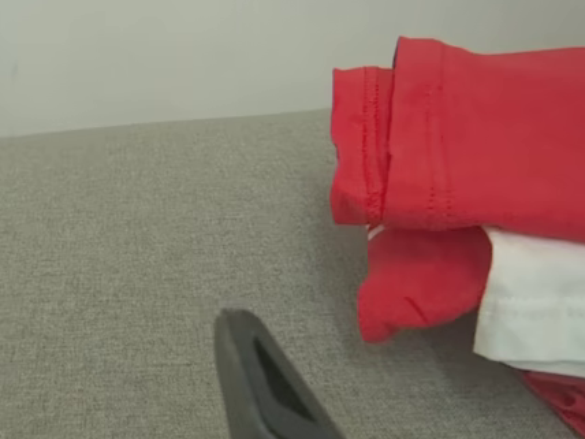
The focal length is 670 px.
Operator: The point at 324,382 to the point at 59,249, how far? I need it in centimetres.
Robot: I'd say 12.8 centimetres.
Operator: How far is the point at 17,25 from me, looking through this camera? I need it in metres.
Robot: That's 0.531 metres.
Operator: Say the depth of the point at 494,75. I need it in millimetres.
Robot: Looks like 271 millimetres.
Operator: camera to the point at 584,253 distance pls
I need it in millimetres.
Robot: The camera is 206 millimetres from the point at 584,253.
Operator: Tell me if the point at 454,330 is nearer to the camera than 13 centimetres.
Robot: No
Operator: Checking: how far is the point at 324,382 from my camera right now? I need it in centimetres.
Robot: That's 22.0 centimetres.
